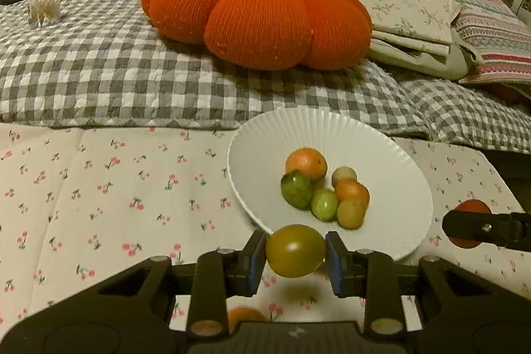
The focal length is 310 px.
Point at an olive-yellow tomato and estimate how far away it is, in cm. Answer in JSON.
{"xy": [295, 250], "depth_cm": 14.5}
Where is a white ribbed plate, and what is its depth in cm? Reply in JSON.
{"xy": [398, 173], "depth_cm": 33.9}
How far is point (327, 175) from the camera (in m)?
0.344
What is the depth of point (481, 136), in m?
0.506
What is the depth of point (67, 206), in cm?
22.8
